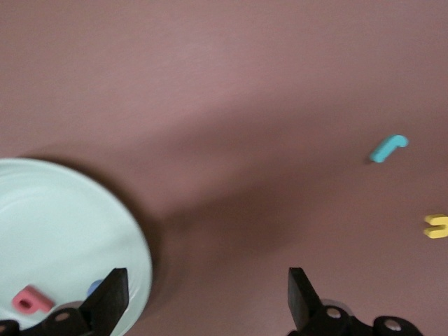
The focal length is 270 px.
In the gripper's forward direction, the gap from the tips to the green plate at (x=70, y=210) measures 3.2 inches.
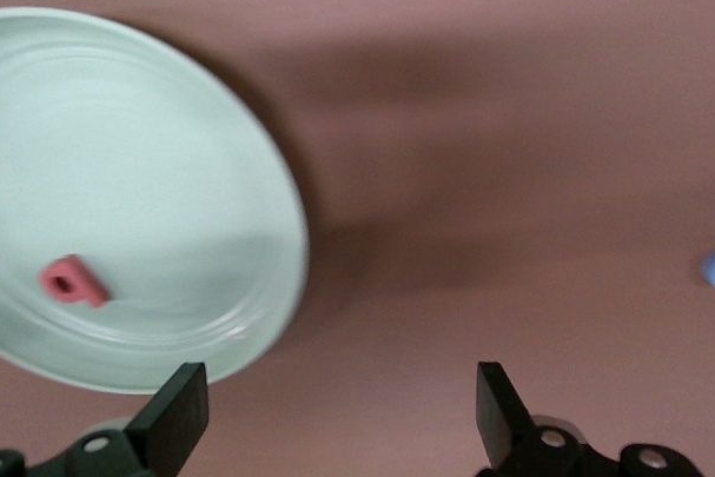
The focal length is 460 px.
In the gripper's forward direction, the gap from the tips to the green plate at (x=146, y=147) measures 2.4 inches.
